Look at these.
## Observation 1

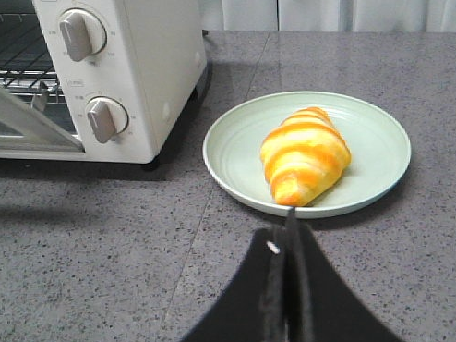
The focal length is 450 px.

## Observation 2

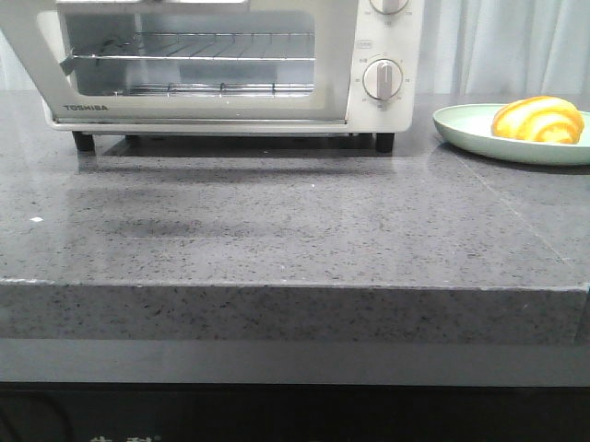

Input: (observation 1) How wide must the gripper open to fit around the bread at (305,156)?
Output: Approximately 0.08 m.
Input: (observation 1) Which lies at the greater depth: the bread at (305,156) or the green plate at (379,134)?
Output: The green plate.
